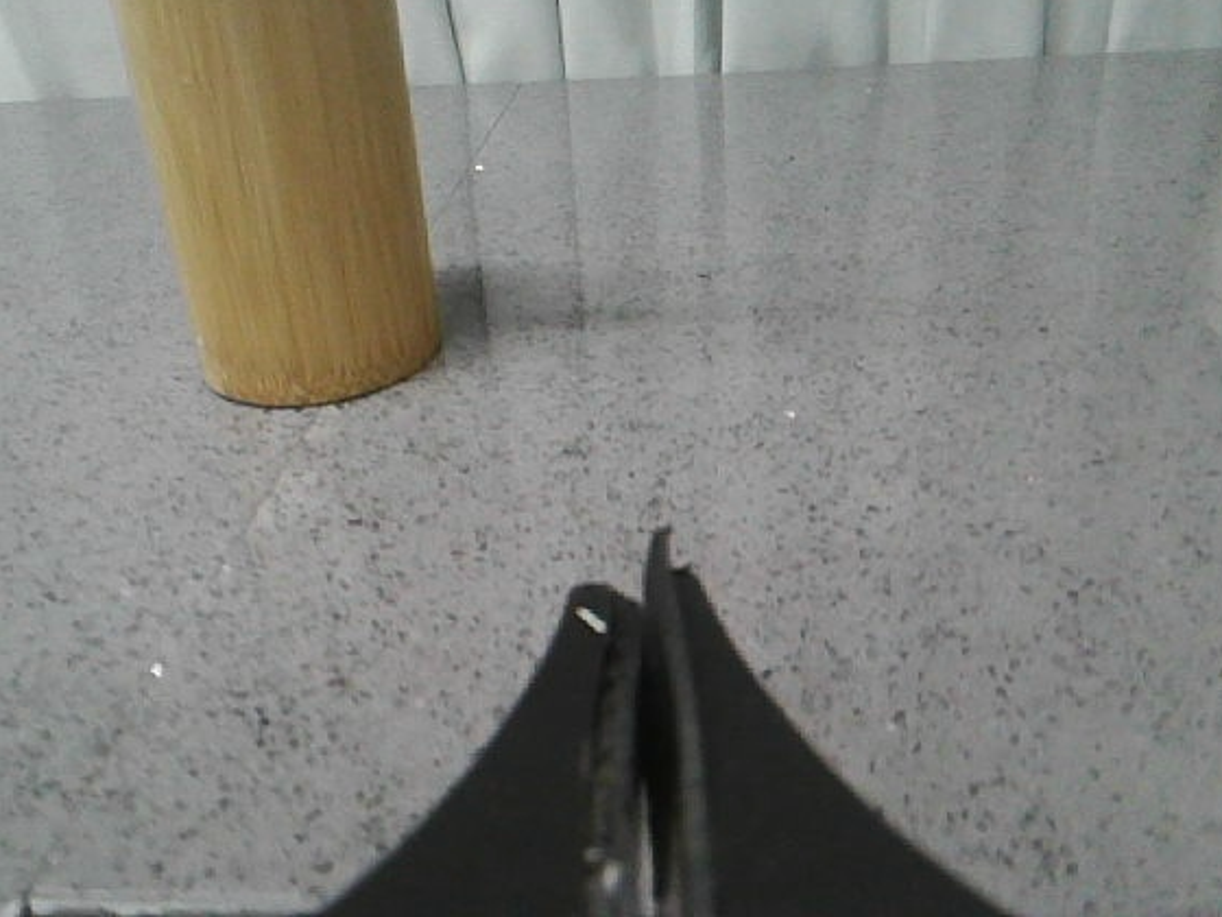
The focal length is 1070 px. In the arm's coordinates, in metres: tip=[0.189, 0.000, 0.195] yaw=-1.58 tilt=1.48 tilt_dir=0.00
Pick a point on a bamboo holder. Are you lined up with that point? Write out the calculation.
Bamboo holder: at (262, 49)
Where the gripper would land if it went straight down: below the picture
Error right in the picture: about -0.098 m
Error up in the picture: about 0.212 m
Picture right, in the arm's axes = (cos(yaw), sin(yaw)) = (cos(-1.58), sin(-1.58)) = (-0.009, -1.000)
Picture up, in the arm's axes = (-sin(yaw), cos(yaw)) = (1.000, -0.009)
Move = error right * picture right + error up * picture up = -0.098 * (-0.009, -1.000) + 0.212 * (1.000, -0.009) = (0.213, 0.096) m
Goal = tip + move = (0.189, 0.000) + (0.213, 0.096) = (0.402, 0.096) m
Length of the move = sqrt(0.213^2 + 0.096^2) = 0.234 m
Lined up (within 0.02 m)? 0.234 >= 0.02, so no
